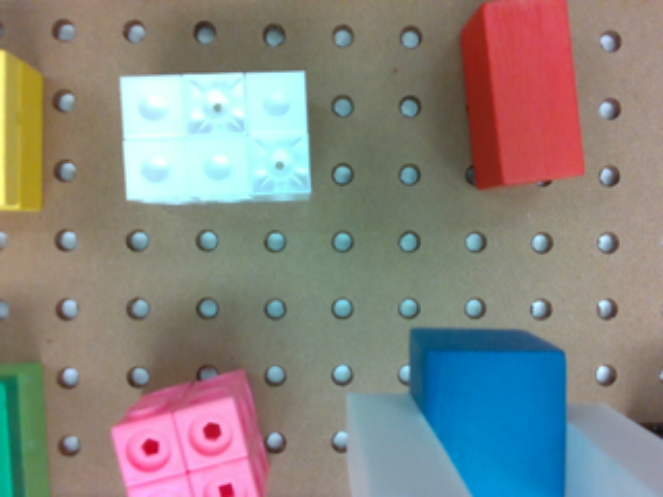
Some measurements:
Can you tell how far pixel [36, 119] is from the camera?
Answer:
Estimated at 22.7 centimetres.
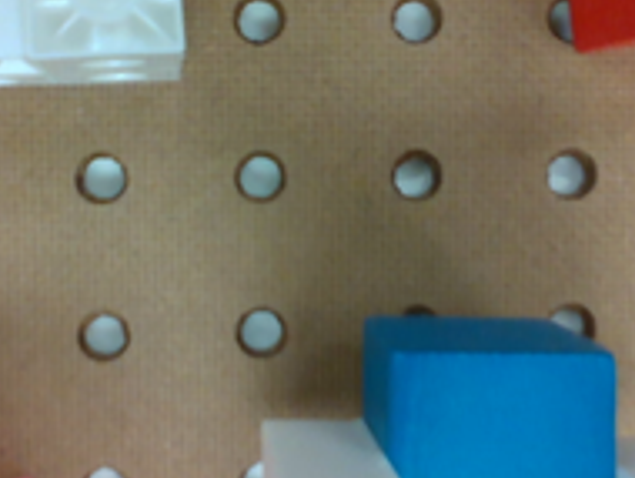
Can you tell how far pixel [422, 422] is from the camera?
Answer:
Estimated at 13.7 centimetres.
